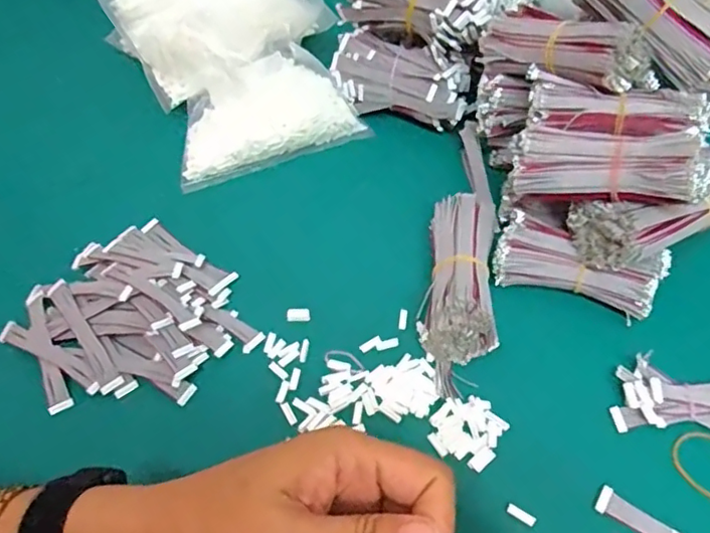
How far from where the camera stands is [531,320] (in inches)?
14.26

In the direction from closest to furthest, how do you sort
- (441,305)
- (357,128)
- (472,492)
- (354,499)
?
(354,499)
(472,492)
(441,305)
(357,128)

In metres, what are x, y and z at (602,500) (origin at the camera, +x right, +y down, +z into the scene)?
(0.125, 0.118, 0.294)

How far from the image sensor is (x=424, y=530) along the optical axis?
0.20 meters

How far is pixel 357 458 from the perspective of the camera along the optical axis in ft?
0.73

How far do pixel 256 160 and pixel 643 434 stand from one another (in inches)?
12.95

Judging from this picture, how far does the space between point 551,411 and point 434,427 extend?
0.07 metres

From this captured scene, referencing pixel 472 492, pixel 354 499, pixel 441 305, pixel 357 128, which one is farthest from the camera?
pixel 357 128

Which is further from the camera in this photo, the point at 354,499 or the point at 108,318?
the point at 108,318

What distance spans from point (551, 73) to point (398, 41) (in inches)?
6.92

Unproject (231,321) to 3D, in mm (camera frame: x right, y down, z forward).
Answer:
(-80, 35, 377)

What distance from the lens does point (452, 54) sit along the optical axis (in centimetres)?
44.8

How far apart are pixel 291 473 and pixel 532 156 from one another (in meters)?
0.22

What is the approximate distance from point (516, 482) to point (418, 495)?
0.11m

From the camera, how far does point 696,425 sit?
31.1 centimetres

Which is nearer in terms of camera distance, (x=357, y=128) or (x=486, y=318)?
(x=486, y=318)

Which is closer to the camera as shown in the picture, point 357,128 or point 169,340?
point 169,340

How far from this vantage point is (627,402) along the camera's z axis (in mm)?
323

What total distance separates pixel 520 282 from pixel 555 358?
0.05 meters

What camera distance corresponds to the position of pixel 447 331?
33.3 centimetres

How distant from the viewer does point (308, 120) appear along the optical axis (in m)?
0.45

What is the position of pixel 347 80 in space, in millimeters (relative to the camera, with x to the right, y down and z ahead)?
(-6, -152, 478)

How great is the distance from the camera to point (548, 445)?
31.7cm
